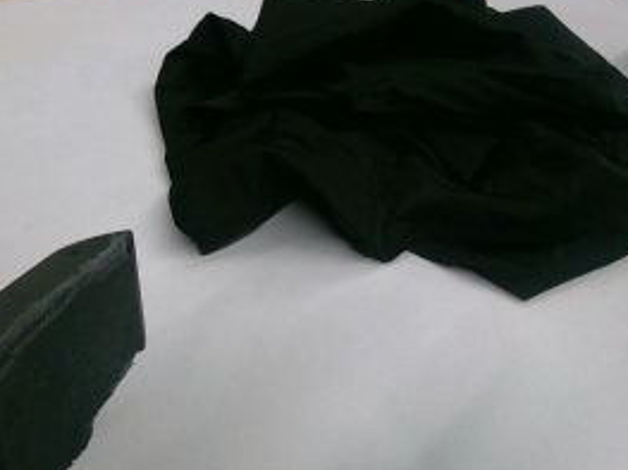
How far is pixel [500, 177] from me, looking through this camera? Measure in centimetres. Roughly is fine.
Estimated at 21 centimetres.
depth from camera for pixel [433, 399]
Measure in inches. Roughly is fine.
Around 7 inches.
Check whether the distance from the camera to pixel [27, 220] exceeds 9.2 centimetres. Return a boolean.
true
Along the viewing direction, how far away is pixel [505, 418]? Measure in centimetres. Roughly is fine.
17 centimetres.
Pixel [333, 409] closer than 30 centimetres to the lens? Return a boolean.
true
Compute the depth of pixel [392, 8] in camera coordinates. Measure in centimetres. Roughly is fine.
Estimated at 22 centimetres.
